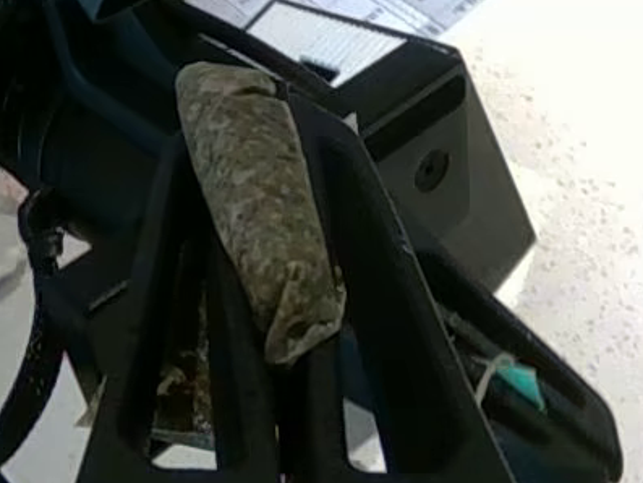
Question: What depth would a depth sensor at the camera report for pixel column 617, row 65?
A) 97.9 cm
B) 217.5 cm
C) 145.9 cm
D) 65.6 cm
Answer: D) 65.6 cm

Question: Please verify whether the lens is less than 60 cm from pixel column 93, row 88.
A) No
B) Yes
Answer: B) Yes

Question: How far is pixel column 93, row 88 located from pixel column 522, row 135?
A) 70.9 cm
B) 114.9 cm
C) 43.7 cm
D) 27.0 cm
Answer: C) 43.7 cm

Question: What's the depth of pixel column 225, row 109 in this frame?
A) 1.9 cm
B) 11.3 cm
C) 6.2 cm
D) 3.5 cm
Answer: B) 11.3 cm

